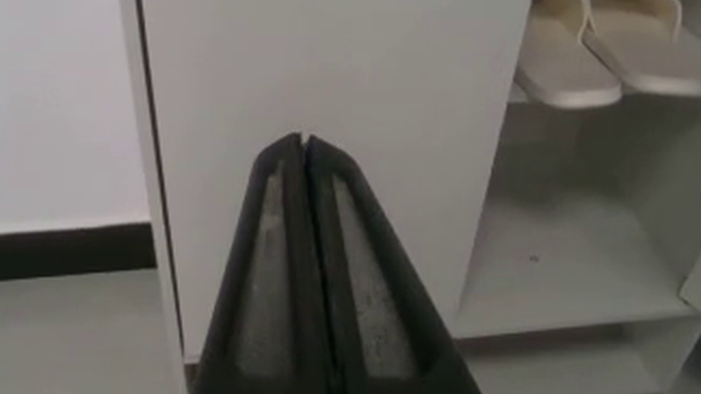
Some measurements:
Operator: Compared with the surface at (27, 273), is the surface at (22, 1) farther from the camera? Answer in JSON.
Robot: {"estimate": false}
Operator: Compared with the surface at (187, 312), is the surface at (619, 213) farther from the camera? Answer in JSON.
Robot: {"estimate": true}
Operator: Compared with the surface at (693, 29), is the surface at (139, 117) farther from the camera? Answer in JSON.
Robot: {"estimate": false}
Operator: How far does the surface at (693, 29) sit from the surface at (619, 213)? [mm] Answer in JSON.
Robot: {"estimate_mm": 204}
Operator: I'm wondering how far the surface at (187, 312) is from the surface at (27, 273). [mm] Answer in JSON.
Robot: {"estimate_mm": 359}
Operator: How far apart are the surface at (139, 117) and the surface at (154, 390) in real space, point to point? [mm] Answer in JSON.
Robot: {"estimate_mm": 402}
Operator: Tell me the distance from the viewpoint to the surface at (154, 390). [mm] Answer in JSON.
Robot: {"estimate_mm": 731}
